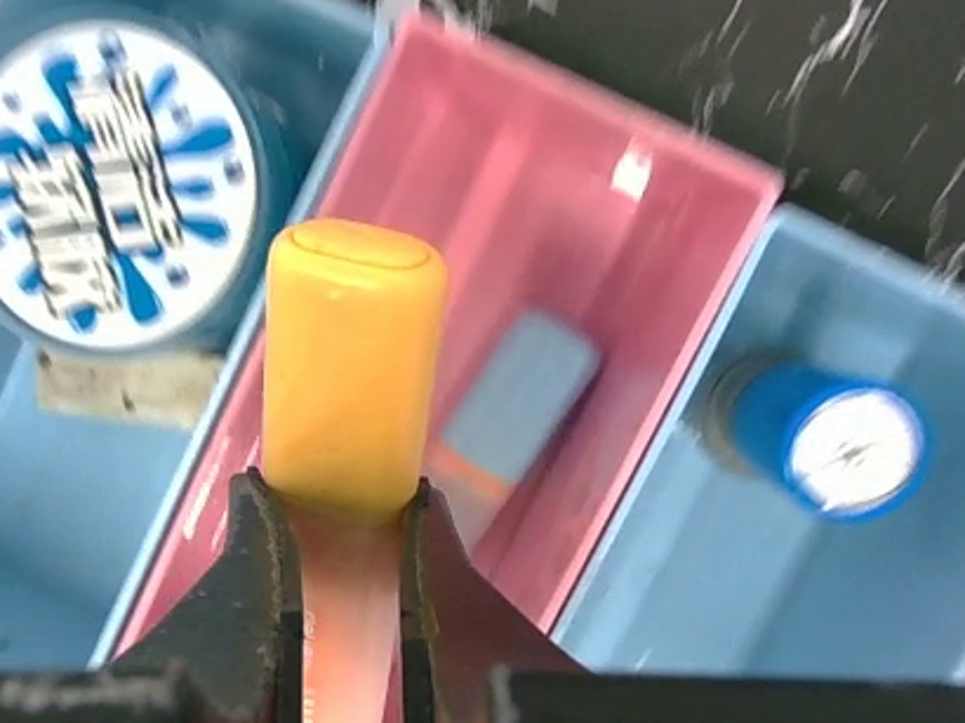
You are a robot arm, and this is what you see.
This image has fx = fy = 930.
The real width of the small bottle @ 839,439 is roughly 1 inch.
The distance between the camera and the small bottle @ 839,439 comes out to 7 inches.
